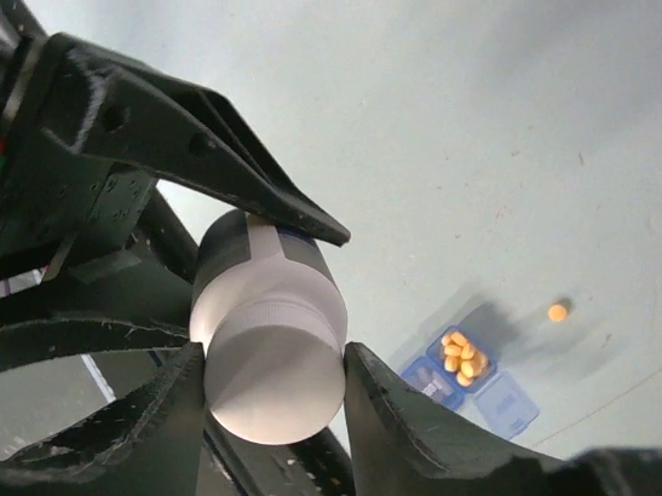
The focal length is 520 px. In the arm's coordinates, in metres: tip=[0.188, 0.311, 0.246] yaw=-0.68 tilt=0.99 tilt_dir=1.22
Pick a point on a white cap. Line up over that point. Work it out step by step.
White cap: at (275, 365)
Where the gripper would land: (275, 352)
Gap right in the picture ≈ 0.007 m
Gap up in the picture ≈ -0.002 m
Picture right, in the arm's axes = (cos(yaw), sin(yaw)) = (cos(-0.68), sin(-0.68)) = (0.778, -0.629)
Picture up, in the arm's axes = (-sin(yaw), cos(yaw)) = (0.629, 0.778)
Move = gap right * picture right + gap up * picture up = 0.007 * (0.778, -0.629) + (-0.002) * (0.629, 0.778) = (0.004, -0.006) m
Target = tip + move = (0.188, 0.311) + (0.004, -0.006) = (0.192, 0.305) m
Distance to move = sqrt(0.004^2 + (-0.006)^2) = 0.007 m
Lined up before the move (within 0.02 m)? 0.007 < 0.02, so yes
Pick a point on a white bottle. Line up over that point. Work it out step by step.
White bottle: at (268, 305)
Where the gripper would land: (275, 352)
Gap right in the picture ≈ 0.004 m
Gap up in the picture ≈ 0.013 m
Picture right, in the arm's axes = (cos(yaw), sin(yaw)) = (cos(-0.68), sin(-0.68)) = (0.778, -0.629)
Picture up, in the arm's axes = (-sin(yaw), cos(yaw)) = (0.629, 0.778)
Move = gap right * picture right + gap up * picture up = 0.004 * (0.778, -0.629) + 0.013 * (0.629, 0.778) = (0.011, 0.008) m
Target = tip + move = (0.188, 0.311) + (0.011, 0.008) = (0.199, 0.319) m
Distance to move = sqrt(0.011^2 + 0.008^2) = 0.014 m
Lined up before the move (within 0.02 m)? 0.014 < 0.02, so yes
